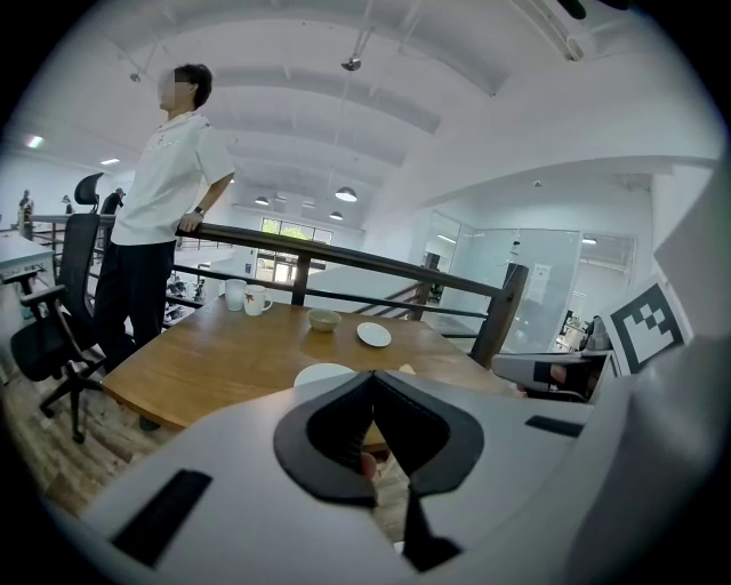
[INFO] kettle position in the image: kettle not visible
